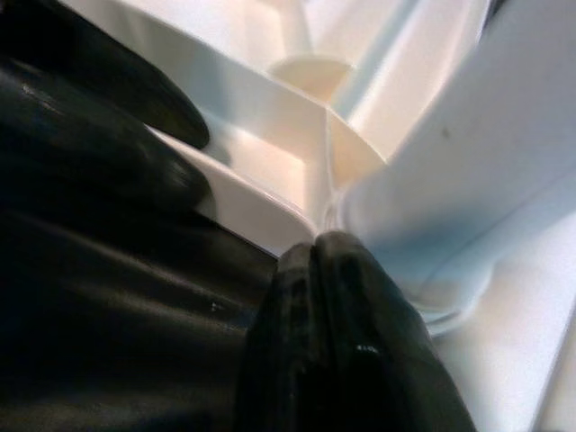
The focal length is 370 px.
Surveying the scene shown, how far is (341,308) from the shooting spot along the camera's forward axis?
65mm
